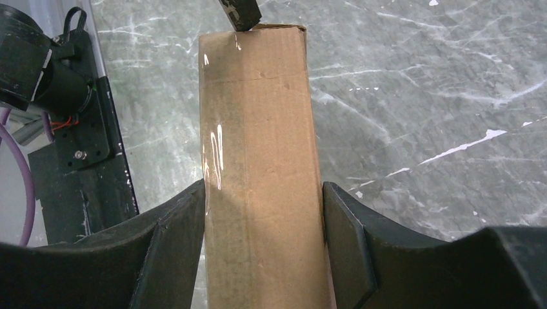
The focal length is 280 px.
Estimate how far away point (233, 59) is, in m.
0.151
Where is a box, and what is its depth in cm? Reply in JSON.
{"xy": [264, 239], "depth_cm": 13.5}
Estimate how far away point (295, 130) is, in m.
0.145
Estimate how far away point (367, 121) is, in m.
0.328
